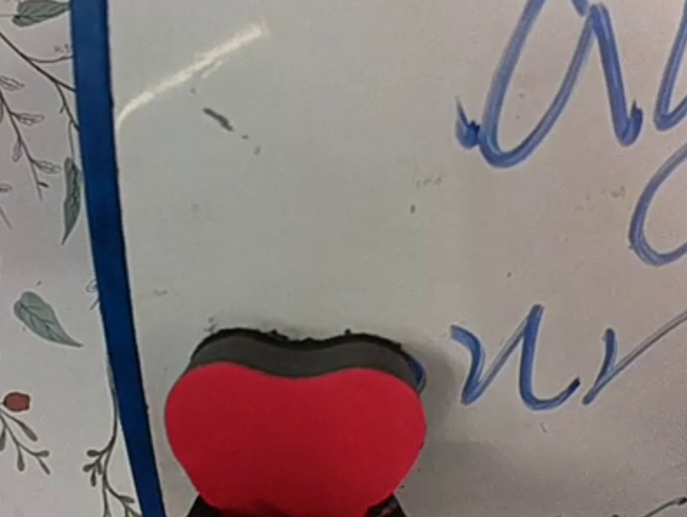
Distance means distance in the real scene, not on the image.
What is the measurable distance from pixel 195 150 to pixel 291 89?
1.6cm

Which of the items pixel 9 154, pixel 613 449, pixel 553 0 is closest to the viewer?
pixel 553 0

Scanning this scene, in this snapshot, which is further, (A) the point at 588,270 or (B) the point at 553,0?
(A) the point at 588,270

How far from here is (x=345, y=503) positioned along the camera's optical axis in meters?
0.09

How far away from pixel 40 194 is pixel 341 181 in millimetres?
175

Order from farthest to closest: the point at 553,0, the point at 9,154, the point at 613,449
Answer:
the point at 9,154 > the point at 613,449 > the point at 553,0

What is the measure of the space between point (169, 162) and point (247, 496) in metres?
0.05

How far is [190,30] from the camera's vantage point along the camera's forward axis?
2.84 inches

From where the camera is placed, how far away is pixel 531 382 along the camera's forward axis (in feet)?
0.34

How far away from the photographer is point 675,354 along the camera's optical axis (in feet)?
0.34

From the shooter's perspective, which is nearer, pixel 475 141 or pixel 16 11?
pixel 475 141

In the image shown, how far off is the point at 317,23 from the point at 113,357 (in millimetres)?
67

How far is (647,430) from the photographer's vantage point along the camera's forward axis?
0.368ft

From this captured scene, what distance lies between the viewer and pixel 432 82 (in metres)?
0.08

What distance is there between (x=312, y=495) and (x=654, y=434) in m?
0.08

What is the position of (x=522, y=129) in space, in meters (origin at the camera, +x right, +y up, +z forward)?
(0.026, 0.018, 0.080)

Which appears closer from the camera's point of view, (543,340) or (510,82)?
(510,82)

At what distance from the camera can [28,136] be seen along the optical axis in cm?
21.8

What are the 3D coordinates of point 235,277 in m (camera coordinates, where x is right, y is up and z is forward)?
(-0.017, -0.003, 0.091)

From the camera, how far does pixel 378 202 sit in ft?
0.28

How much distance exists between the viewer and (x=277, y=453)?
83 millimetres

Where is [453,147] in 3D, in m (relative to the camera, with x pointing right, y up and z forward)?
(0.015, 0.015, 0.081)

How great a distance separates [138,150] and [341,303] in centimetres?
3.9
